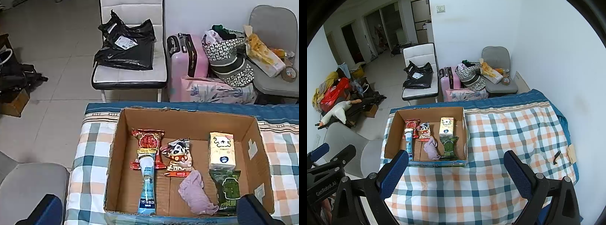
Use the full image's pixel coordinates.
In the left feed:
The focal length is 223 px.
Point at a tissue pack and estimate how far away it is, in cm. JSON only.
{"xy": [222, 151], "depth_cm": 53.4}
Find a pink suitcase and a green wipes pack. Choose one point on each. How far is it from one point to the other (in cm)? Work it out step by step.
Pink suitcase: pixel (189, 59), depth ≈ 127.5 cm
Green wipes pack: pixel (226, 190), depth ≈ 47.4 cm
Difference in the image plane ≈ 56.9 cm
Depth difference = 127.5 - 47.4 = 80.1 cm
Distance = sqrt(difference in the image plane^2 + depth difference^2) = sqrt(56.9^2 + 80.1^2) = 98.3 cm
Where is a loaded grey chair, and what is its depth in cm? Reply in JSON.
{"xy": [276, 28], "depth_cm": 123.1}
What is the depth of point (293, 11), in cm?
114.2
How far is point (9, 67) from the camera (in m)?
1.680
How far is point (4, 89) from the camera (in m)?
1.582
